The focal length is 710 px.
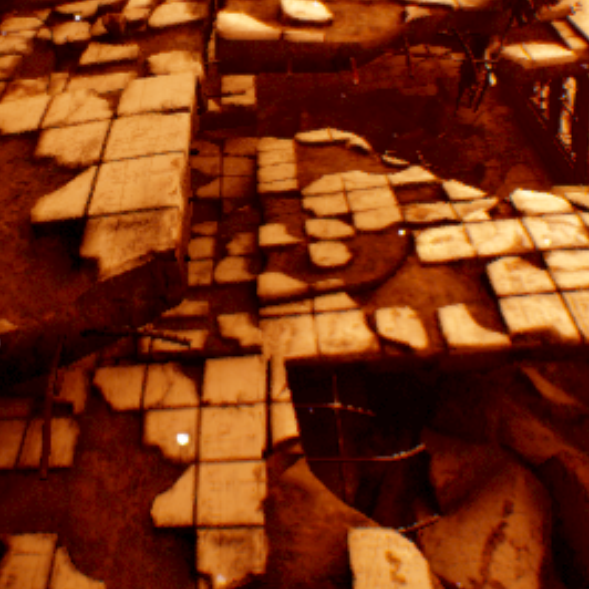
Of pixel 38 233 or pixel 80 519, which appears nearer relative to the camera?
pixel 38 233

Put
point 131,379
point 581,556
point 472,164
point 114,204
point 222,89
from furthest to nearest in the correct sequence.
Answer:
point 472,164 → point 222,89 → point 581,556 → point 131,379 → point 114,204

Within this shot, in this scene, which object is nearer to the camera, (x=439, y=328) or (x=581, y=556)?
(x=439, y=328)

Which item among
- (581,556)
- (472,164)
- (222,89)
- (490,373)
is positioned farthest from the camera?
(472,164)

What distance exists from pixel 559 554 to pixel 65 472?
15.9ft

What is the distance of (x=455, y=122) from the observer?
14.5m

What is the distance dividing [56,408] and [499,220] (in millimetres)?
5141

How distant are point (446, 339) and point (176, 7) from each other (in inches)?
155

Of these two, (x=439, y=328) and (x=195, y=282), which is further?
(x=195, y=282)

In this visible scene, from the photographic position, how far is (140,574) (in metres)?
5.87

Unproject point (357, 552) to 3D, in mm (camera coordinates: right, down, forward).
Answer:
(374, 1792, 5867)

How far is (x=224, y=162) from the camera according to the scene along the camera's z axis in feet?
34.9

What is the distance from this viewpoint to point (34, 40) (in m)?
6.11

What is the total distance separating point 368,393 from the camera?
9.37 metres

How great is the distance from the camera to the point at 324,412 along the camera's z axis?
9.16 m

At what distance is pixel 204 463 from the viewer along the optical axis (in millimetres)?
6406

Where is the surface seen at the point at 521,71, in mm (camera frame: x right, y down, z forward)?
(3176, -3242, 10662)

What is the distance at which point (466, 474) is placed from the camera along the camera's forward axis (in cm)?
824

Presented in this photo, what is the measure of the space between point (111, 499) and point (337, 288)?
10.0ft

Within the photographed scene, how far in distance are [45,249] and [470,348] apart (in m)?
4.46

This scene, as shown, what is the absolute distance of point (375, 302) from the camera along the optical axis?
7.70 metres

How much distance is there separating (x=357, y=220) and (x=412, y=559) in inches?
157

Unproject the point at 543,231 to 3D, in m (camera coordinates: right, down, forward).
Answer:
(2.47, -0.74, 8.07)
